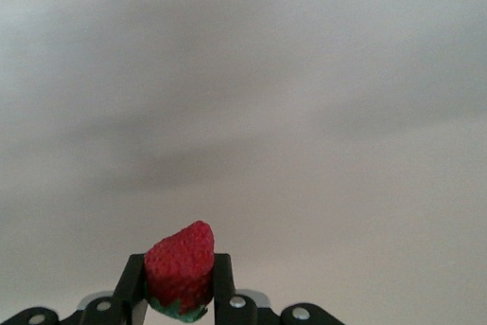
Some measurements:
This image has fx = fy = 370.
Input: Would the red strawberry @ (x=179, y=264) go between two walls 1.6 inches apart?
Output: Yes
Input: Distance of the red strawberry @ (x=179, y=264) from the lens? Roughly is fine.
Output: Approximately 6 inches
